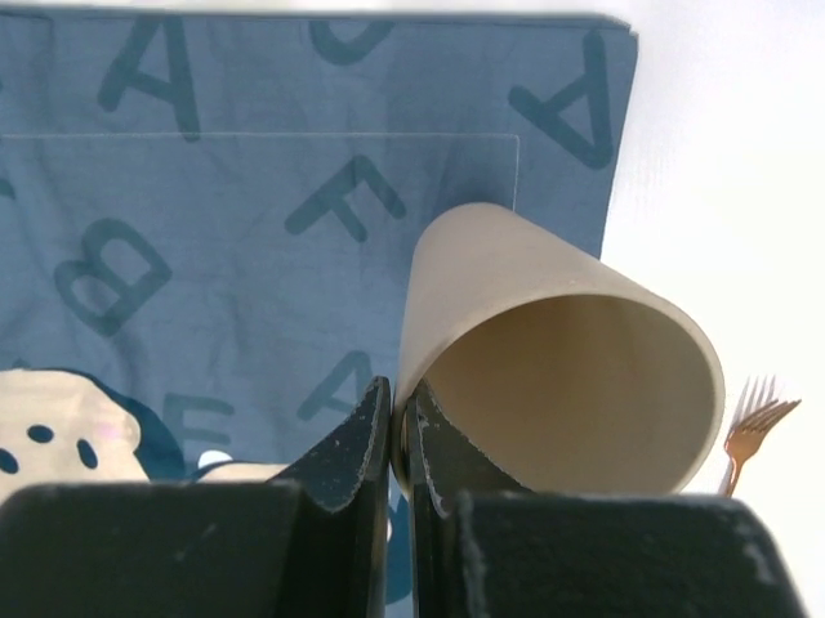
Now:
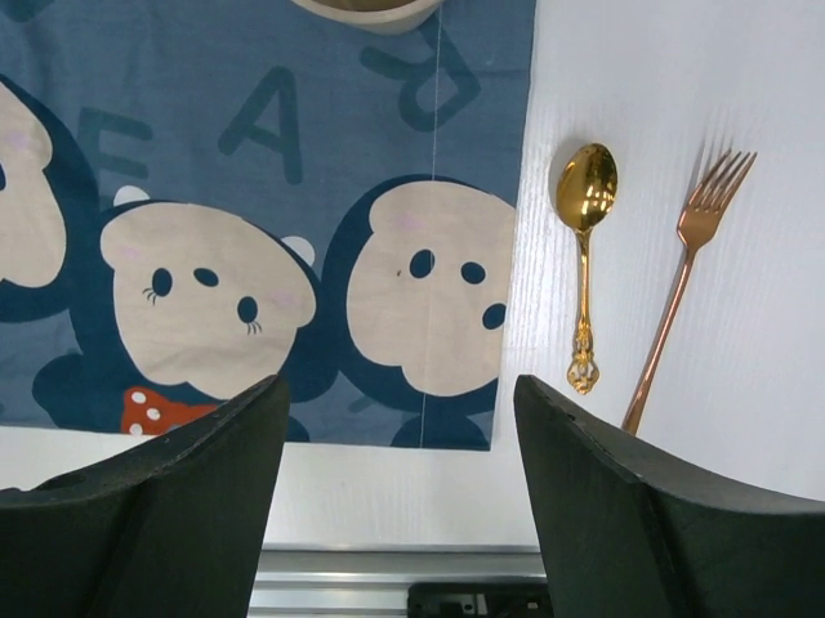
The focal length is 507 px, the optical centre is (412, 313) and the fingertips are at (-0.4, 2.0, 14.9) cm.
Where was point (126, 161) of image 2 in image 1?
[209, 432]
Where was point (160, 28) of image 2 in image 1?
[240, 326]
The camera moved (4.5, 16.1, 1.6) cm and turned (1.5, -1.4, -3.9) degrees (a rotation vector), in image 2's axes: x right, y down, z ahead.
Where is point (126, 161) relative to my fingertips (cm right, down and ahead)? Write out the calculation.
Match in image 1: (209, 432)
Lens distortion: small
With the camera's turn undone = (209, 432) rotated by (-1.5, 1.4, 3.9) degrees = (214, 431)
Parallax in y = 431 − 161 = 270 px
Pixels from centre = 431 − 313 = 118 px
Depth = (focal length × move down − pixels from centre × move ahead) / parallax = (507 × 16.1 − 118 × 1.6) / 270 = (8162.7 − 188.8) / 270 = 7973.9 / 270 = 29.5 cm
Right of the camera ≈ -16.8 cm
Down from the camera ≈ -9.0 cm
From the fingertips = (right, down, depth) − fingertips = (-16.8, -9.0, 29.5) − (-0.4, 2.0, 14.9) = (-16.4, -11.0, 14.6) cm
Between the fingers? no
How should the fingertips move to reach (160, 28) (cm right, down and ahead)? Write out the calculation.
Match in image 1: (240, 326)
Lens distortion: small
With the camera's turn undone = (240, 326) rotated by (-1.5, 1.4, 3.9) degrees = (253, 328)
Parallax in y = 328 − 28 = 300 px
Pixels from centre = 328 − 313 = 15 px
Depth = (focal length × move down − pixels from centre × move ahead) / parallax = (507 × 16.1 − 15 × 1.6) / 300 = (8162.7 − 24) / 300 = 8138.7 / 300 = 27.1 cm
Right of the camera ≈ -13.7 cm
Down from the camera ≈ -15.5 cm
From the fingertips = (right, down, depth) − fingertips = (-13.7, -15.5, 27.1) − (-0.4, 2.0, 14.9) = (-13.3, -17.5, 12.2) cm
Between the fingers? no
